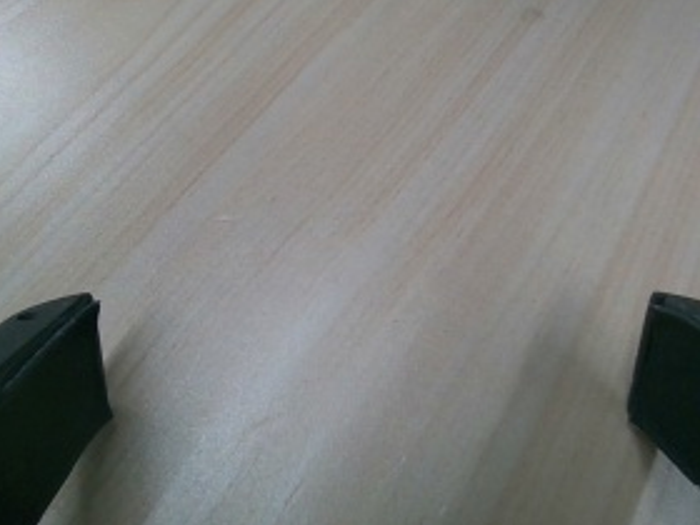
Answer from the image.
the spot at 281,418 range from camera	10 centimeters
nearest pick (the spot at 126,93, the spot at 136,481)	the spot at 136,481
the spot at 253,273 distance from the spot at 396,146	5 centimeters
sensor-to-spot at 253,273 distance	11 centimeters
nearer item, the spot at 406,106 vs the spot at 16,453	the spot at 16,453
distance from camera to the spot at 396,146	13 centimeters
